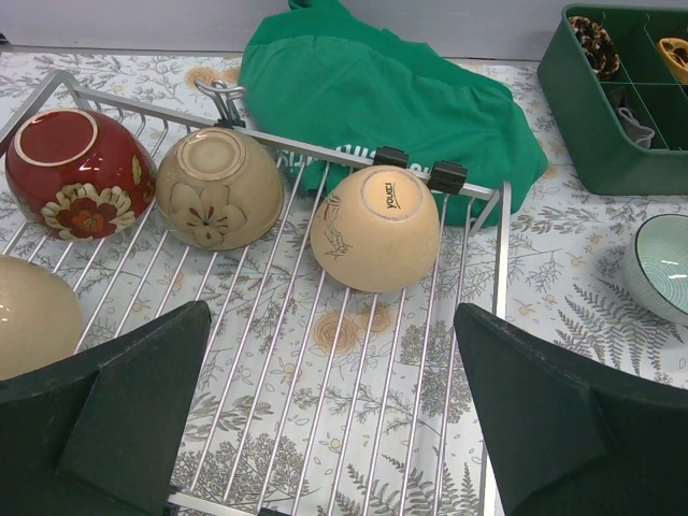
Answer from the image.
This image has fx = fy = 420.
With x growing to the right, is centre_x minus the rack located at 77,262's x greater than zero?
yes
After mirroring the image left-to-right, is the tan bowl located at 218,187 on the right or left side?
right
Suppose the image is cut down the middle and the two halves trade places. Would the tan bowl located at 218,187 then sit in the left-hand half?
no
